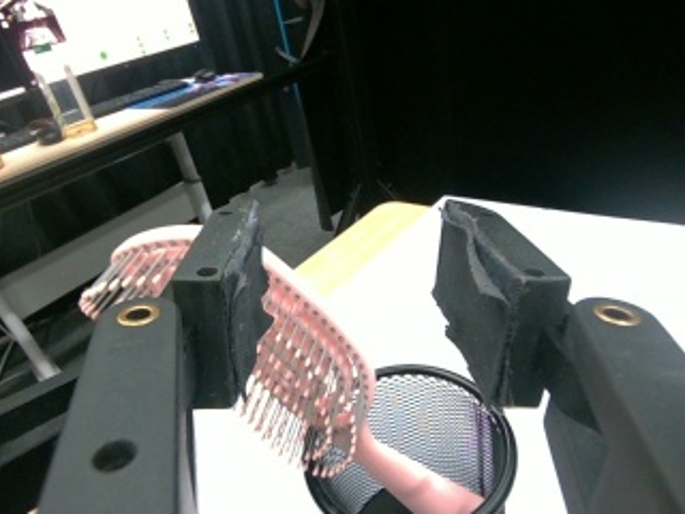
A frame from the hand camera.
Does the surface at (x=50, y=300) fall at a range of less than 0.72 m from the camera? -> no
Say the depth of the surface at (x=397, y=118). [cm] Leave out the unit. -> 146.9
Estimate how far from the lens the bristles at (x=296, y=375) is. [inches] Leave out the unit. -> 6.9
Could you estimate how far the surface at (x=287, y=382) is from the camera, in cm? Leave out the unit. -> 17.6
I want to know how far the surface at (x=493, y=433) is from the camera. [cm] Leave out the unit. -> 20.6
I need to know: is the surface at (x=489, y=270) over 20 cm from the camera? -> no
